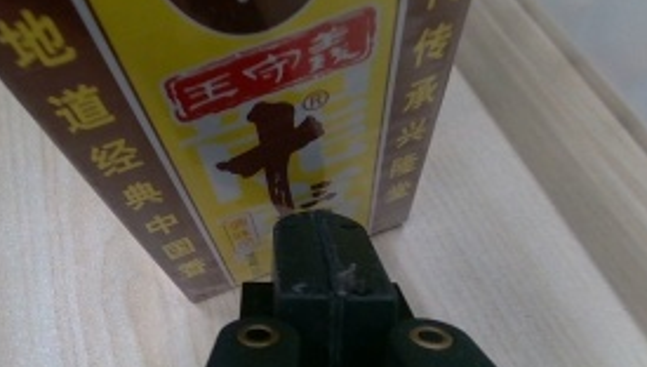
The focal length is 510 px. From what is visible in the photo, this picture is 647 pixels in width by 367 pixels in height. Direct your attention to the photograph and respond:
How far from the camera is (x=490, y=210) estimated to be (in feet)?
0.456

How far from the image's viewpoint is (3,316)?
0.123 metres

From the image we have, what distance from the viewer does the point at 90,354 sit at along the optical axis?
0.390ft

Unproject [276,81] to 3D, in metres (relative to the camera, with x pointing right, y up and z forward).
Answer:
(-0.007, 0.014, 0.071)

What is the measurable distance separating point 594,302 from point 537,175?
1.39 inches

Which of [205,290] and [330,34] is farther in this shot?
[205,290]

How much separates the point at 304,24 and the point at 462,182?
9.0 cm

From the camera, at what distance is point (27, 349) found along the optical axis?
0.119 metres

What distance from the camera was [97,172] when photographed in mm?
72

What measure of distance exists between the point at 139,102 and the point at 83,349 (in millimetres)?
84

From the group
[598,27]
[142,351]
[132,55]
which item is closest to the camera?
[132,55]

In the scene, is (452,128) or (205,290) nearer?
(205,290)

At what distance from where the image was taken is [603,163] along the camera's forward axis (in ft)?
0.482

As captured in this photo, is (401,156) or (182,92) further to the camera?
(401,156)

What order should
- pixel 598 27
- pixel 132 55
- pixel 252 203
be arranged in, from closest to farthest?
pixel 132 55 → pixel 252 203 → pixel 598 27

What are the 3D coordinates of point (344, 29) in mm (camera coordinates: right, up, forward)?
(2, 20, 68)

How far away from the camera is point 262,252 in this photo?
0.103 m

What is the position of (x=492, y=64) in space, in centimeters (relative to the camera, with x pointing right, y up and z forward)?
(5.0, 3.5, 16.2)

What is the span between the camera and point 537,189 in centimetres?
14.2

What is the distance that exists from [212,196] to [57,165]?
0.270 feet

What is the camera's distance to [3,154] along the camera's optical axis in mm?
147

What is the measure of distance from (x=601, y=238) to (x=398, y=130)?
74mm

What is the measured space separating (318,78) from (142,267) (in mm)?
82
